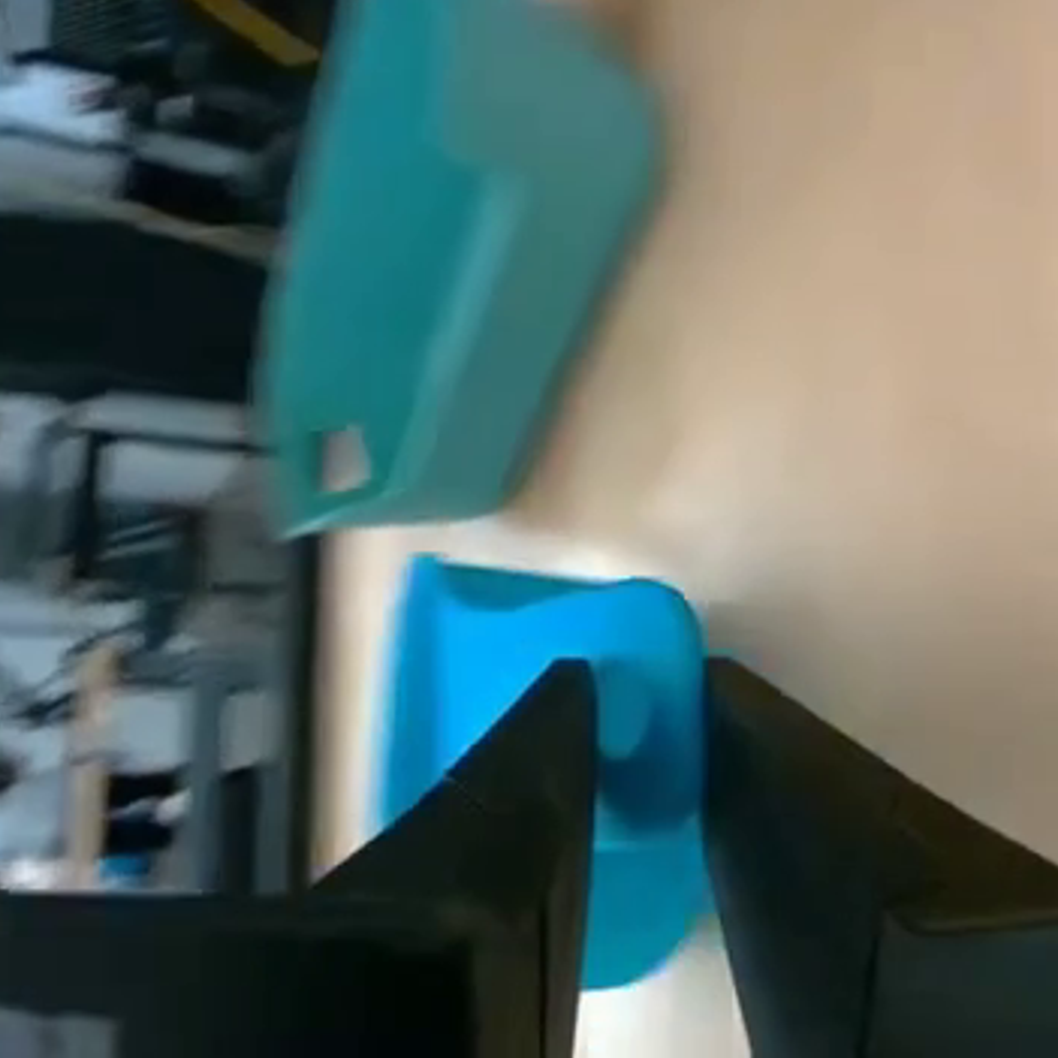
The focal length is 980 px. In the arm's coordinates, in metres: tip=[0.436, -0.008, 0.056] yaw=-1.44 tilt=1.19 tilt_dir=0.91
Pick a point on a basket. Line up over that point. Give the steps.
Basket: pixel (450, 245)
Going straight down, the gripper lands at: (643, 696)
Gap right in the image: about -0.155 m
Gap up in the image: about 0.179 m
Image right, in the arm's axes = (cos(yaw), sin(yaw)) = (cos(-1.44), sin(-1.44)) = (0.130, -0.991)
Image up, in the arm's axes = (-sin(yaw), cos(yaw)) = (0.991, 0.130)
Move = gap right * image right + gap up * image up = -0.155 * (0.130, -0.991) + 0.179 * (0.991, 0.130) = (0.157, 0.177) m
Goal = tip + move = (0.436, -0.008) + (0.157, 0.177) = (0.593, 0.169) m
Length of the move = sqrt(0.157^2 + 0.177^2) = 0.237 m
Lined up already (within 0.02 m)? 0.237 >= 0.02, so no
